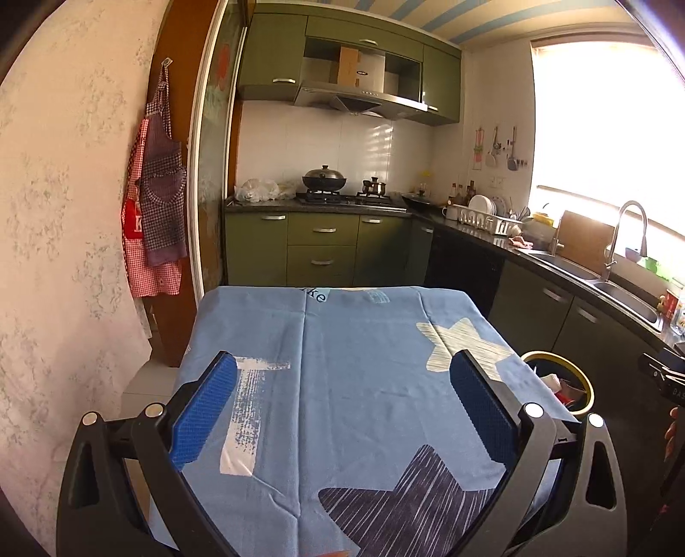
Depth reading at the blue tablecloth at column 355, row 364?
~15.8in
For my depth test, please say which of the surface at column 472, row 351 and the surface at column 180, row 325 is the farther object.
The surface at column 180, row 325
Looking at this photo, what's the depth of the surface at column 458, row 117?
~66.9in
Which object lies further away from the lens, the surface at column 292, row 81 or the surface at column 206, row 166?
The surface at column 292, row 81
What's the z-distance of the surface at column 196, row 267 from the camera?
~37.4in
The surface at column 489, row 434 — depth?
~2.7in
